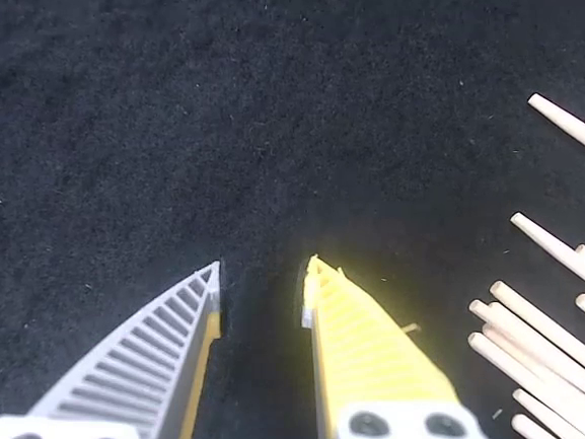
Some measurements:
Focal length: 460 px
**Range to the loose chopsticks seen at (542, 350)? I need it in millimeters.**
162 mm

**How far is the loose chopsticks seen at (542, 350) away from the spot at (300, 341)? I need it in millimeters.**
83 mm

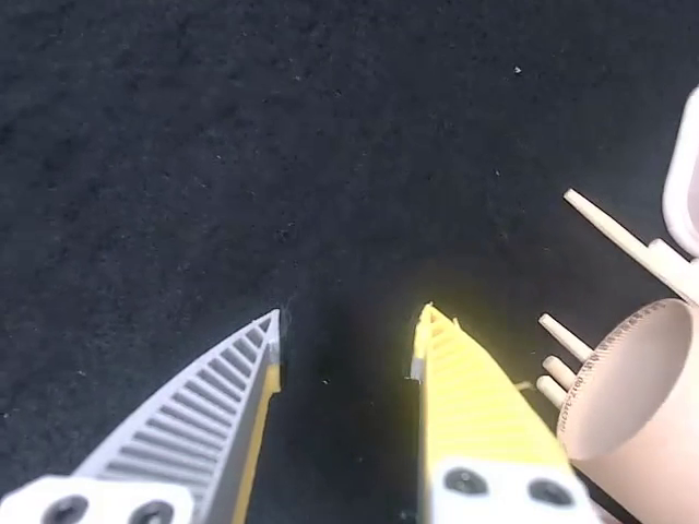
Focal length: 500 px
**Range to the spot at (673, 207)? I need it in millimeters.**
184 mm

**How far is the spot at (119, 248) away from the spot at (245, 466)? I need it in millimeters.**
87 mm

